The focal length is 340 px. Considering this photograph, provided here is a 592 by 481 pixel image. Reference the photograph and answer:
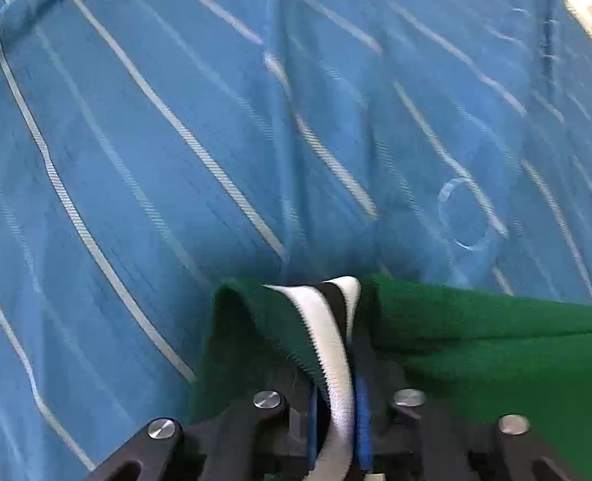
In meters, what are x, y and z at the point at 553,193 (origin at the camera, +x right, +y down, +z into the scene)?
(0.177, -0.034, 0.187)

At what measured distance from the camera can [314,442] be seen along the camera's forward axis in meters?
0.07

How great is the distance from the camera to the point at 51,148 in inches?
5.65

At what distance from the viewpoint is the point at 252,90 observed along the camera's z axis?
16.4 centimetres

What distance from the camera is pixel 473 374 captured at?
0.437 ft

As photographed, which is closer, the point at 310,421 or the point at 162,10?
the point at 310,421

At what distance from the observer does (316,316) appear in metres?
0.10

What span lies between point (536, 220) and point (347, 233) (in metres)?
0.13

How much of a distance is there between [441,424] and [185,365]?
0.11 meters

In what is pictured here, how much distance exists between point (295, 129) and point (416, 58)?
0.333ft

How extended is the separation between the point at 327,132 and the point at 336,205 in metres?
0.04

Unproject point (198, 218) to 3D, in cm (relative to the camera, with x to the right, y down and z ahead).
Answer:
(-4.4, -1.0, 14.8)

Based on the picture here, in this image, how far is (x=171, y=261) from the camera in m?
0.14

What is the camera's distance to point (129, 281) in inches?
5.51

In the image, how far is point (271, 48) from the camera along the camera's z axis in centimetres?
17.0

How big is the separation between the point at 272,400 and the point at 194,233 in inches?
3.56

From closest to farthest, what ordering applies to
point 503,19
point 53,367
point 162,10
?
point 53,367, point 162,10, point 503,19

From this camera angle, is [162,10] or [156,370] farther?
[162,10]

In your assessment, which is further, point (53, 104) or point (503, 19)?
point (503, 19)

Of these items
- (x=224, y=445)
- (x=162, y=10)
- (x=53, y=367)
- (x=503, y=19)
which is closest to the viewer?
(x=224, y=445)

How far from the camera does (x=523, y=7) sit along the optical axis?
0.737 feet

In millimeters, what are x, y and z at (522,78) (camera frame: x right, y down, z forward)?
(170, -126, 198)

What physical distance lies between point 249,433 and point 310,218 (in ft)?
0.34
